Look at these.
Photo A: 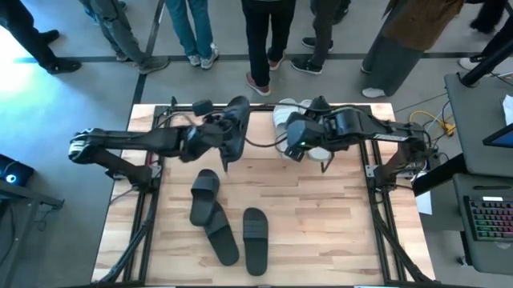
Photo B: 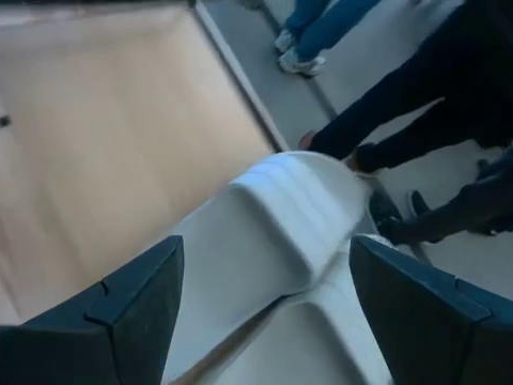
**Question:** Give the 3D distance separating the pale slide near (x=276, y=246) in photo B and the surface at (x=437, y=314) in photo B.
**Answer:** 20.4 cm

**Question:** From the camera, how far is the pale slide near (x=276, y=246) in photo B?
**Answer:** 27.0 cm

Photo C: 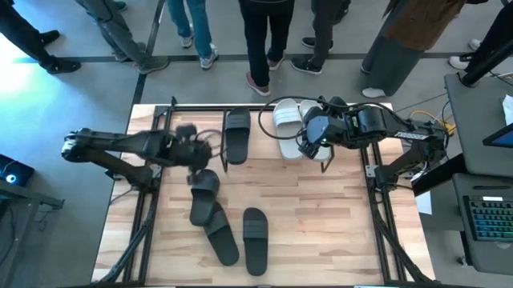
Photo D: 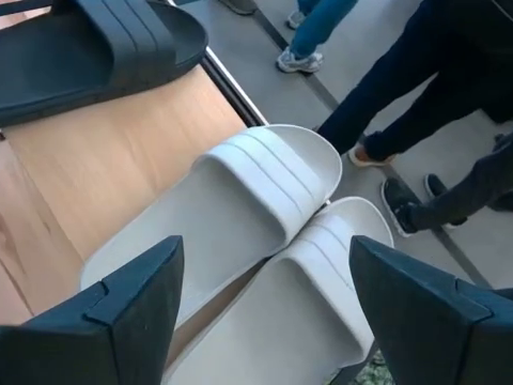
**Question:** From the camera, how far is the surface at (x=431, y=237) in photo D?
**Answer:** 171.7 cm

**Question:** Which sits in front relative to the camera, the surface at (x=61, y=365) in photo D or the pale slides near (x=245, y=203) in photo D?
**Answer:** the surface at (x=61, y=365) in photo D

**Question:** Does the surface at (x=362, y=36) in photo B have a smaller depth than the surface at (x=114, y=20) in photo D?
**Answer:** no

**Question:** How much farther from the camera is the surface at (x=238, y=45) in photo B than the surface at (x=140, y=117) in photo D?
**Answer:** 137.7 cm

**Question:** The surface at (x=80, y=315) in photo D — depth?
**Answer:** 6.0 cm

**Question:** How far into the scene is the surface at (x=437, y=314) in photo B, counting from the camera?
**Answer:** 6.9 cm

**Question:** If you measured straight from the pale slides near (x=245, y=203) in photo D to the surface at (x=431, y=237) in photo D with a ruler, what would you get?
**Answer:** 168.4 cm

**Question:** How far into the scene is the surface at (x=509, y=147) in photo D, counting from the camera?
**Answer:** 127.3 cm

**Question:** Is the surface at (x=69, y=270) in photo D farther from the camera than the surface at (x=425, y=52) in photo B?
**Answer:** no

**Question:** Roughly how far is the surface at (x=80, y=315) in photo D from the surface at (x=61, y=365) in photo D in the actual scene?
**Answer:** 1.6 cm

